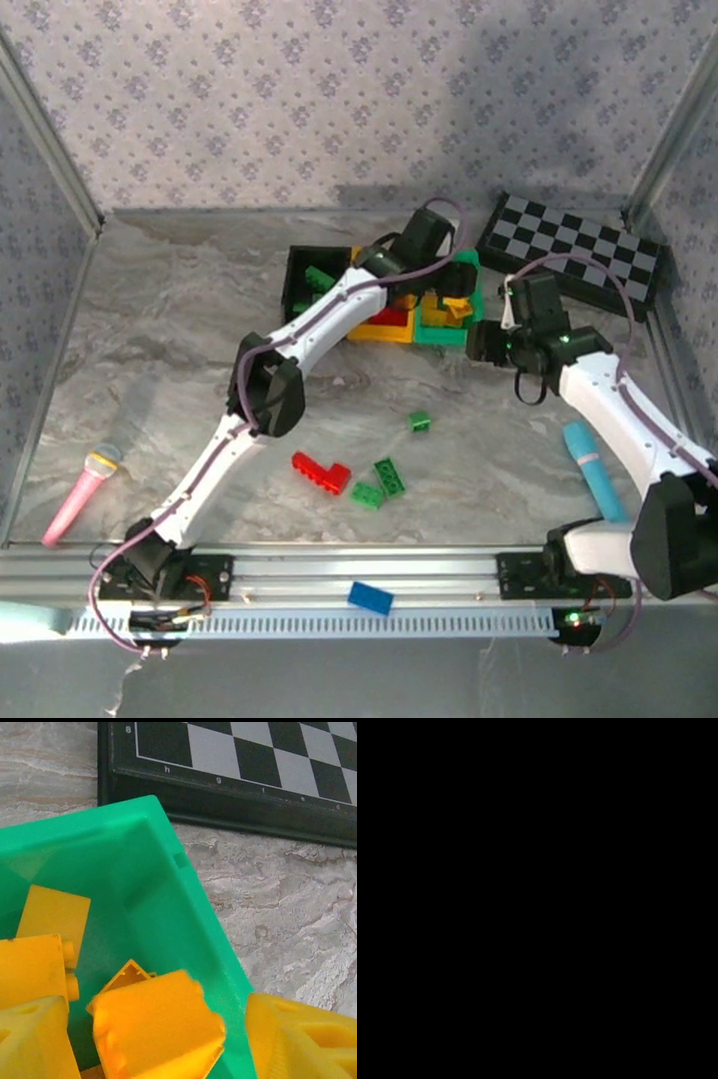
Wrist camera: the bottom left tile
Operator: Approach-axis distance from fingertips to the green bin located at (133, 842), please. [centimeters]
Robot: Around 7.4 cm forward.
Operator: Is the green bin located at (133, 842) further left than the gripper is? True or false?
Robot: true
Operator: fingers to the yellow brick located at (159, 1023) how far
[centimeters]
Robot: It's 0.9 cm.
